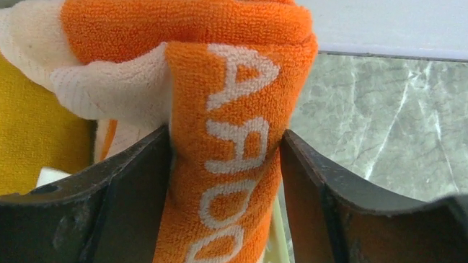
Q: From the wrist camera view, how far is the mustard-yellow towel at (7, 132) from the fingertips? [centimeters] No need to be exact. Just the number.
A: 11
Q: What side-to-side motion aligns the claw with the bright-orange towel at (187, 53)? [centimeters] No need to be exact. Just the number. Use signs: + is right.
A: -1
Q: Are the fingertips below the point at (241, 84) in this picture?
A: yes
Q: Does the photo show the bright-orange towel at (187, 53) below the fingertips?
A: no
